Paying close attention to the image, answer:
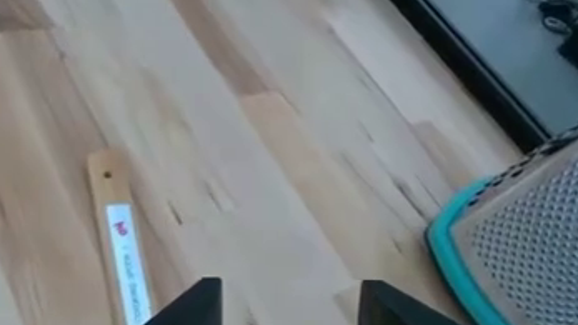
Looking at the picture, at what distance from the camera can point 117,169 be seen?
297 mm

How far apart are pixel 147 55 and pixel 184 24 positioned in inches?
1.93

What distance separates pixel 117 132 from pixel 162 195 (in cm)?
5.0

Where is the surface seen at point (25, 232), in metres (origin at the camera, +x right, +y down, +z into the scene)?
(-0.130, 0.034, 0.255)

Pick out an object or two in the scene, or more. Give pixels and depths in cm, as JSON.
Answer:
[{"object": "flat wooden stick", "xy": [119, 260], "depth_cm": 26.3}]

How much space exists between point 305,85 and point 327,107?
0.077ft

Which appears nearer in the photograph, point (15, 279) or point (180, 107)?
point (15, 279)

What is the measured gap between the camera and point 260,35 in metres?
0.429

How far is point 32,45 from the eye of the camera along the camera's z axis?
1.085 feet

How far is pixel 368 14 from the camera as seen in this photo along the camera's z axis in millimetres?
512

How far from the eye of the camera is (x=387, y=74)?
0.464 meters

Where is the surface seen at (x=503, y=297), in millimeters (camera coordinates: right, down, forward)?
(119, 75, 307)

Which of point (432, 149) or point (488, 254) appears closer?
point (488, 254)

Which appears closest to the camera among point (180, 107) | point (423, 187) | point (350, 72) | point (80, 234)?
point (80, 234)

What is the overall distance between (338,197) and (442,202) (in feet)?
0.276

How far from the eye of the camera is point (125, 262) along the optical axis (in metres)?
0.263

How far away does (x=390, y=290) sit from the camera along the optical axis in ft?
0.316

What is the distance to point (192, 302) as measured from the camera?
8.9 centimetres
